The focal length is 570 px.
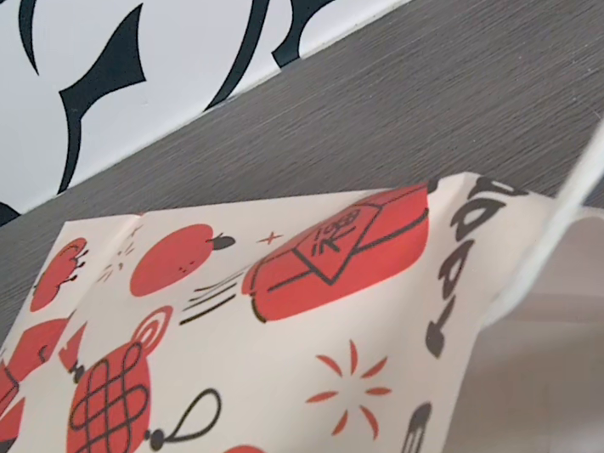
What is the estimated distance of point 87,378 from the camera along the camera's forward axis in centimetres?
20.2

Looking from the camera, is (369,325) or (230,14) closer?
(369,325)

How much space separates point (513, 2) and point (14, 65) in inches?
14.69

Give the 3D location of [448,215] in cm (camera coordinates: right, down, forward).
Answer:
(3.6, -0.2, 13.3)

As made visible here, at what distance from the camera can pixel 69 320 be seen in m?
0.24

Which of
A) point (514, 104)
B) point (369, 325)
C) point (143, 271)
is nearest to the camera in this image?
point (369, 325)

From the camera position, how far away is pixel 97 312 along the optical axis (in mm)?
228

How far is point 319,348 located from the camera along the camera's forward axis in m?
0.14

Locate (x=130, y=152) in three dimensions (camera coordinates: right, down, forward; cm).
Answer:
(-14.5, -6.0, 53.2)

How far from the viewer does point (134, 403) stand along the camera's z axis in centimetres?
17.3

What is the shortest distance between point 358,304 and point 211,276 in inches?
2.88

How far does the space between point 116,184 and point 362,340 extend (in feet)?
1.30

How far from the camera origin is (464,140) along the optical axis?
0.36 metres

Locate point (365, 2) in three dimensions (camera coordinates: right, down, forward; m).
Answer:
(0.058, -0.176, 0.485)

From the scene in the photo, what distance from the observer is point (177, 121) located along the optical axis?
524 millimetres

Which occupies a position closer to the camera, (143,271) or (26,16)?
(143,271)

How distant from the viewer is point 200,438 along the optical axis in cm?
14.6

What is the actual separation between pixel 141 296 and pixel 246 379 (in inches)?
3.20

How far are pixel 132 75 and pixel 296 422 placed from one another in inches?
16.27

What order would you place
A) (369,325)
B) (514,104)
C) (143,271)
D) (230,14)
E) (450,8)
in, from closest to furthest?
(369,325), (143,271), (514,104), (450,8), (230,14)

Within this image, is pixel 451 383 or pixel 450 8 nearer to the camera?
pixel 451 383

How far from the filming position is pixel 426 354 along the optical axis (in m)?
0.11

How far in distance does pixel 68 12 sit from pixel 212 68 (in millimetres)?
109
